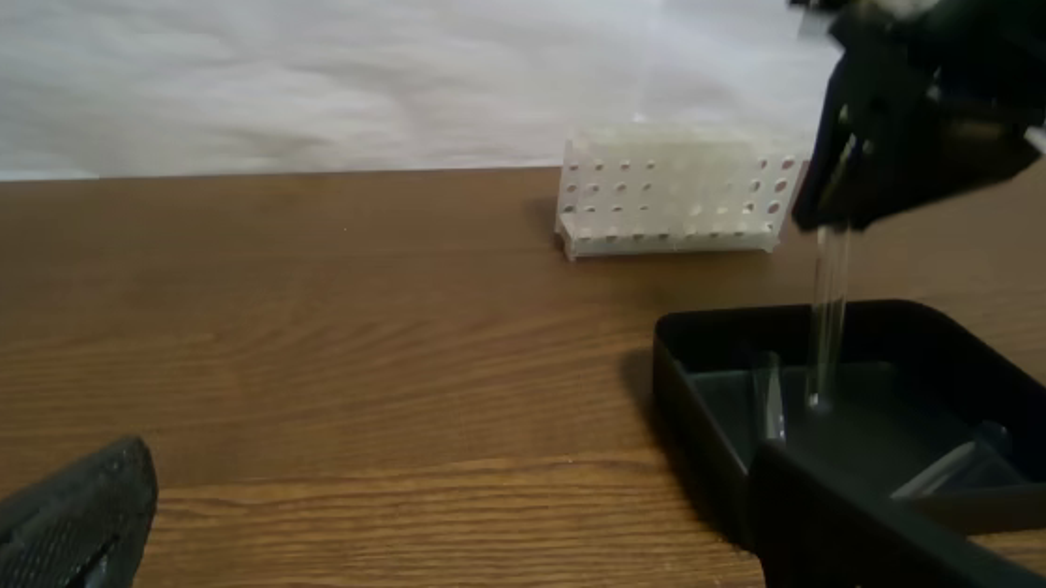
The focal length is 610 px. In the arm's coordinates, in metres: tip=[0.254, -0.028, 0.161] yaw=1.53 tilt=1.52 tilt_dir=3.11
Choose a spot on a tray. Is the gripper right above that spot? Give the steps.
Tray: pixel (702, 420)
Where the gripper would land: below the image
Error right in the image ≈ 0.121 m
Error up in the image ≈ 0.150 m
Image right, in the arm's axes = (cos(yaw), sin(yaw)) = (cos(1.53), sin(1.53)) = (0.041, 0.999)
Image up, in the arm's axes = (-sin(yaw), cos(yaw)) = (-0.999, 0.041)
Move = error right × image right + error up × image up = 0.121 × (0.041, 0.999) + 0.150 × (-0.999, 0.041) = (-0.145, 0.127) m
New position = tip + move = (0.254, -0.028) + (-0.145, 0.127) = (0.109, 0.099) m
Distance to move = √((-0.145)² + 0.127²) = 0.193 m
Lined up (within 0.02 m)? 0.193 ≥ 0.02, so no
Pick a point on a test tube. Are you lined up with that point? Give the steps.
Test tube: pixel (828, 315)
Where the gripper would land: below the image
Error right in the image ≈ 0.220 m
Error up in the image ≈ 0.231 m
Image right, in the arm's axes = (cos(yaw), sin(yaw)) = (cos(1.53), sin(1.53)) = (0.041, 0.999)
Image up, in the arm's axes = (-sin(yaw), cos(yaw)) = (-0.999, 0.041)
Move = error right × image right + error up × image up = 0.220 × (0.041, 0.999) + 0.231 × (-0.999, 0.041) = (-0.222, 0.229) m
New position = tip + move = (0.254, -0.028) + (-0.222, 0.229) = (0.032, 0.201) m
Distance to move = √((-0.222)² + 0.229²) = 0.319 m
Lined up (within 0.02 m)? 0.319 ≥ 0.02, so no
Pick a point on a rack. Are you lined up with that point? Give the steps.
Rack: pixel (678, 195)
Where the gripper would land: below the image
Error right in the image ≈ 0.167 m
Error up in the image ≈ 0.363 m
Image right, in the arm's axes = (cos(yaw), sin(yaw)) = (cos(1.53), sin(1.53)) = (0.041, 0.999)
Image up, in the arm's axes = (-sin(yaw), cos(yaw)) = (-0.999, 0.041)
Move = error right × image right + error up × image up = 0.167 × (0.041, 0.999) + 0.363 × (-0.999, 0.041) = (-0.356, 0.182) m
New position = tip + move = (0.254, -0.028) + (-0.356, 0.182) = (-0.102, 0.154) m
Distance to move = √((-0.356)² + 0.182²) = 0.400 m
Lined up (within 0.02 m)? 0.400 ≥ 0.02, so no
